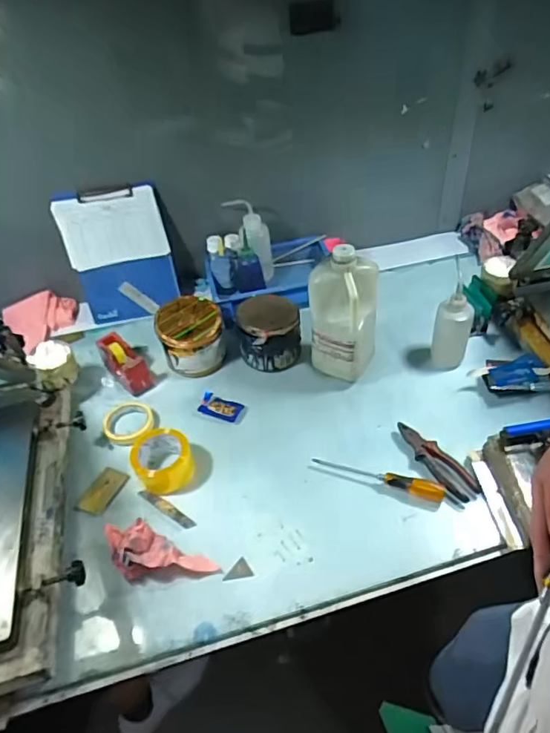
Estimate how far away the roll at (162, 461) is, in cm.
95.2
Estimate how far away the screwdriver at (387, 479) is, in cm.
94.5
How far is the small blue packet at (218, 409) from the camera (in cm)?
106.9
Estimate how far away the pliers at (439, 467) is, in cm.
98.1
